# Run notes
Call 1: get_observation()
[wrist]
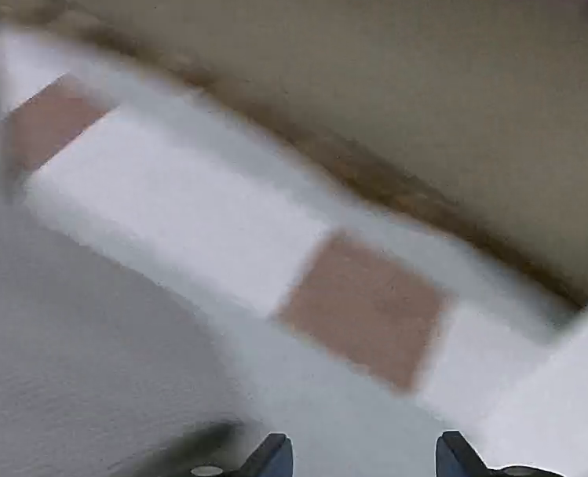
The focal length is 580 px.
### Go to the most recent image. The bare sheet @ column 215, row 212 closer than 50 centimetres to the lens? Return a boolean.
True

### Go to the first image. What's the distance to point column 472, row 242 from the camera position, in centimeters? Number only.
29.6

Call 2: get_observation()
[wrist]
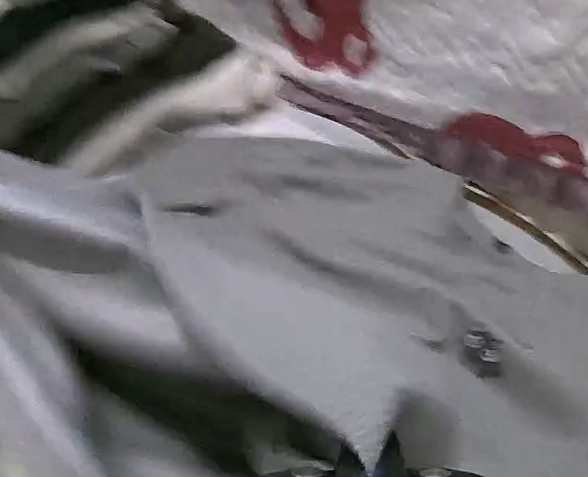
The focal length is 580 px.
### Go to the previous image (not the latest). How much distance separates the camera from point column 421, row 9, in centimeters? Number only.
22.7

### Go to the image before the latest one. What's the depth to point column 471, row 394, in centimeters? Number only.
24.2

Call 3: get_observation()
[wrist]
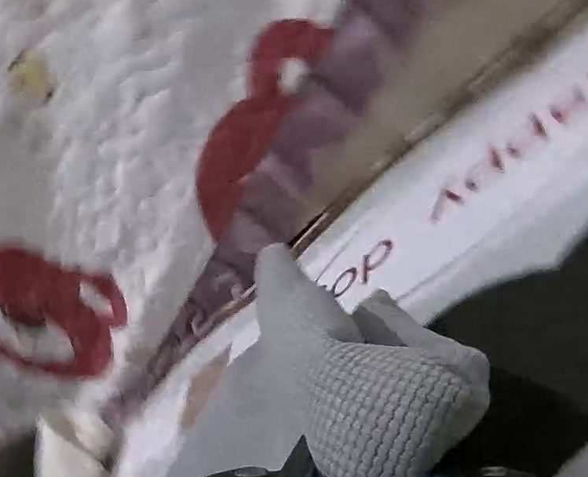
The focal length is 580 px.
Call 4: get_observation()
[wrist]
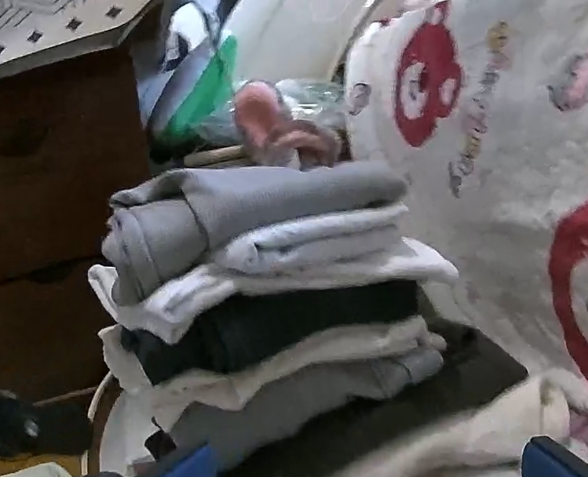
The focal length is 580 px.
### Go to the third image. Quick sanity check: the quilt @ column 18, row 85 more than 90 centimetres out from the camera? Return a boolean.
False

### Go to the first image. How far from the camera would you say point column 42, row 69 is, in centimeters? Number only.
30.8

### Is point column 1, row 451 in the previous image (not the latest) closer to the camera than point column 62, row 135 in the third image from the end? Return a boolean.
True

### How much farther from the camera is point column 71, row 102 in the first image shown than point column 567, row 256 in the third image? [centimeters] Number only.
8.8

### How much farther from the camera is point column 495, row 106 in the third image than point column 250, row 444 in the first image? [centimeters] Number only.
12.3

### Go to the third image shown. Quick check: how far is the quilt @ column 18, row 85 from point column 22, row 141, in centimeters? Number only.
4.9

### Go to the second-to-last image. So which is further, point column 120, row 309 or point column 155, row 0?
point column 120, row 309

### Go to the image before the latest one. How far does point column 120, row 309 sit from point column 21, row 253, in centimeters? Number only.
11.2

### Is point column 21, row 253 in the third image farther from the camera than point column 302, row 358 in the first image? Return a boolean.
True

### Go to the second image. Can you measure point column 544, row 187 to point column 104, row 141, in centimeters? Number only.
50.0

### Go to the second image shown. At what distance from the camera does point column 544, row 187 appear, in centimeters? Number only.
54.7

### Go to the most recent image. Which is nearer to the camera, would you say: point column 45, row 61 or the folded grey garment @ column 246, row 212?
folded grey garment @ column 246, row 212

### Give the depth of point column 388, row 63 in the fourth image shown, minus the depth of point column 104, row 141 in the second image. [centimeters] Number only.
35.8

